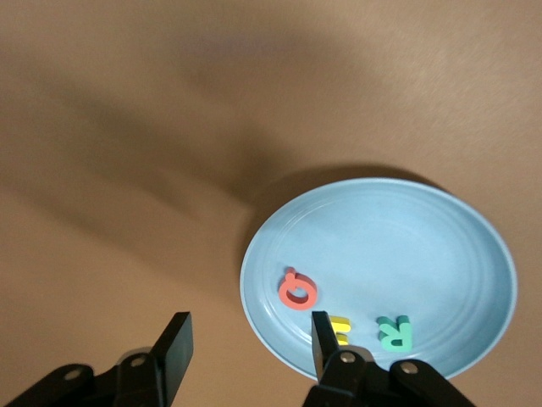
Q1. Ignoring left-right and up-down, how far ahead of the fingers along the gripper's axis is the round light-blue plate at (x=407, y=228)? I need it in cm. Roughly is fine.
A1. 8cm

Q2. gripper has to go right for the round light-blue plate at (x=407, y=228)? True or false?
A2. true

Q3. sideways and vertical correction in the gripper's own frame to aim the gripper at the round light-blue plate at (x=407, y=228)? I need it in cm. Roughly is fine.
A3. 11cm right, 3cm up

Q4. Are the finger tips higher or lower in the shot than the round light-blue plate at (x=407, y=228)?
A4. lower

